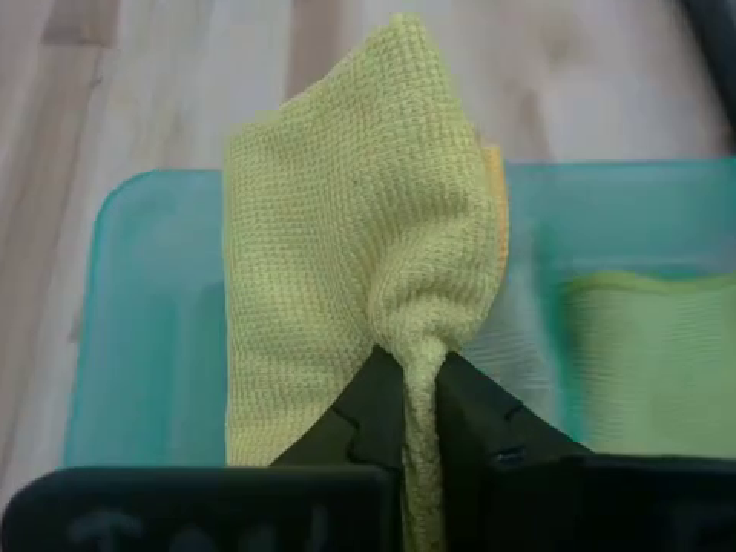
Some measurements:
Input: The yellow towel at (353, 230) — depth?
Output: roughly 4.5 inches
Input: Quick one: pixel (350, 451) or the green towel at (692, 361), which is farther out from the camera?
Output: the green towel at (692, 361)
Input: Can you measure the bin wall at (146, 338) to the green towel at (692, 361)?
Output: roughly 9.0 inches
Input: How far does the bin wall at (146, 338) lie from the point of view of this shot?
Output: roughly 8.1 inches
